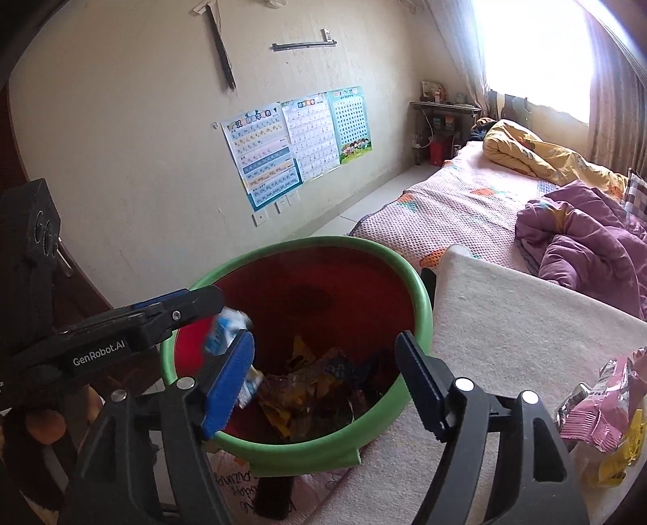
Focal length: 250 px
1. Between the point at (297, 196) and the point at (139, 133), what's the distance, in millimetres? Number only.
1072
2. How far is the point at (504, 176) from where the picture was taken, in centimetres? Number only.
107.4
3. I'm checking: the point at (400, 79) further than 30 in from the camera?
yes
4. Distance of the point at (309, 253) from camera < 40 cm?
yes
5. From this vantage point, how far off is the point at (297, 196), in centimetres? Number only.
159.4
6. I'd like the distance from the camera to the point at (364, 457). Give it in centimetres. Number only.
15.5
